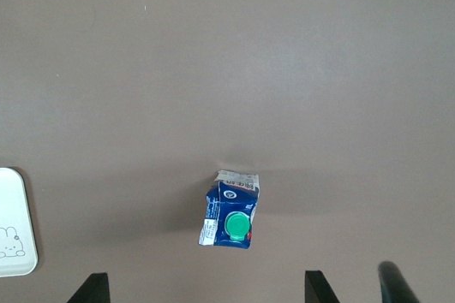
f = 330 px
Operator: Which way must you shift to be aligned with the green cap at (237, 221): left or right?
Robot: Right.
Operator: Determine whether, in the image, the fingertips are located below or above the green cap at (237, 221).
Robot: Below.
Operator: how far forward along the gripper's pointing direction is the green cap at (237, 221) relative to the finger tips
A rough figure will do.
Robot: 26 centimeters.
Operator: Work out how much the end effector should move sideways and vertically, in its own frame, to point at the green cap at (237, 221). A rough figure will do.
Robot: Right 2 centimeters / down 5 centimeters.
